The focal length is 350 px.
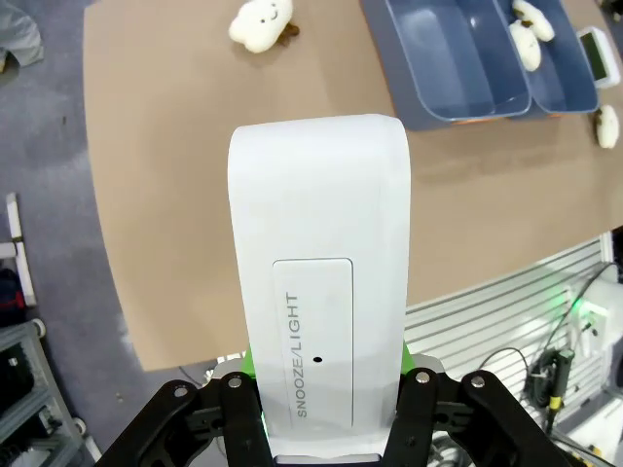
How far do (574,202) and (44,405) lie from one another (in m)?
1.90

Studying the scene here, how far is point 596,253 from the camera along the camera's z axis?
0.74 m

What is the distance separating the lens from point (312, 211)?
0.08 m

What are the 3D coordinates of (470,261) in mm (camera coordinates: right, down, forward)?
(246, 35, 507)

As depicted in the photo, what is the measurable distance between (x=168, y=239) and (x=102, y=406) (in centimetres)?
134.2

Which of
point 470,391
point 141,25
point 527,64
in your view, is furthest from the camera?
point 527,64

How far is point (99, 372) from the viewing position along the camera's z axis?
1.27 m

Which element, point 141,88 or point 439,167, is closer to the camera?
point 141,88

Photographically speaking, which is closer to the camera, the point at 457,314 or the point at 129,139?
the point at 129,139

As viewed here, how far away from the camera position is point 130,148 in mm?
435

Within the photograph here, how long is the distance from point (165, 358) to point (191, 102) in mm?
357

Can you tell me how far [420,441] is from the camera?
75 millimetres

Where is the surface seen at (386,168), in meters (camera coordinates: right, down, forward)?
(0.018, -0.016, 0.079)

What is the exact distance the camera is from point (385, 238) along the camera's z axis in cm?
8.3

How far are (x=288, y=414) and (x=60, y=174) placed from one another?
157.5cm

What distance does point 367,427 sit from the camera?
10.5cm

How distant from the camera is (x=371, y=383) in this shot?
96mm
